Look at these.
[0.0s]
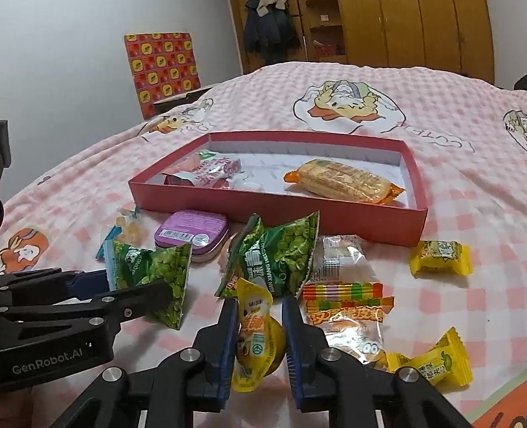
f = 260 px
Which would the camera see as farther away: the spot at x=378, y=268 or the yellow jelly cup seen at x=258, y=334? the spot at x=378, y=268
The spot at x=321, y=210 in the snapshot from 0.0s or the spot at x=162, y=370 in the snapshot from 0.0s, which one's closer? the spot at x=162, y=370 in the snapshot from 0.0s
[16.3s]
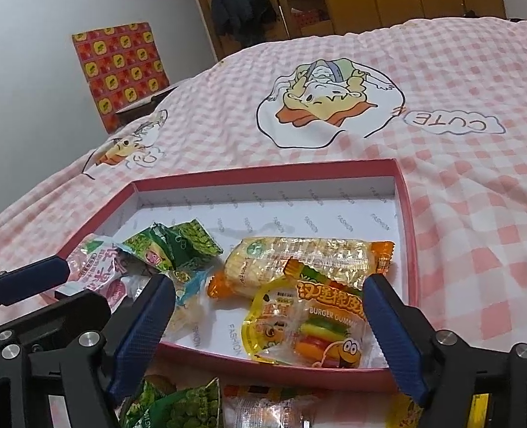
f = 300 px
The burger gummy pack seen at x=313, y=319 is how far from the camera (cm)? 12.6 centimeters
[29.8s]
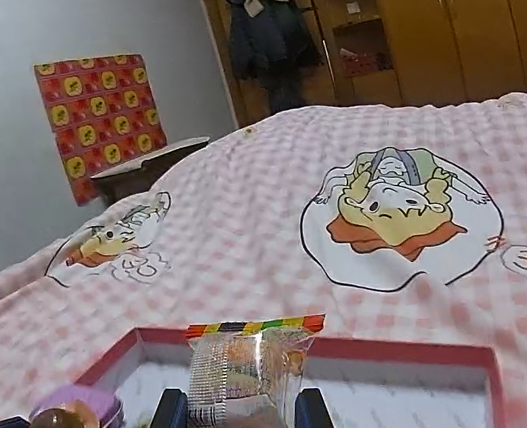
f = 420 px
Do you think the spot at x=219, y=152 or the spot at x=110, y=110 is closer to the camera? the spot at x=219, y=152
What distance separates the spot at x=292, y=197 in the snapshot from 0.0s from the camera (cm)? 18.1 centimeters
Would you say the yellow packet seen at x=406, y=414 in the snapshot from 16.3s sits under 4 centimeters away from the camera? no
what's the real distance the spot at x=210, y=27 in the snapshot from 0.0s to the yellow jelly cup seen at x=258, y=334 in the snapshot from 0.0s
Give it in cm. 328.3 centimeters
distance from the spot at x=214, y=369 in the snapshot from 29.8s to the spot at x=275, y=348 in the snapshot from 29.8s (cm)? 2.0 centimeters
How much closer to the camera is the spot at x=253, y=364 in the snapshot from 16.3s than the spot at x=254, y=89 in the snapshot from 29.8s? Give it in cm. 326.7 centimeters
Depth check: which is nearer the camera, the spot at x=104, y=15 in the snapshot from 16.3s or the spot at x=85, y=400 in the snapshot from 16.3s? the spot at x=85, y=400 in the snapshot from 16.3s
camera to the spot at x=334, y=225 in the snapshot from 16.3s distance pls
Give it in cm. 22.5 centimeters
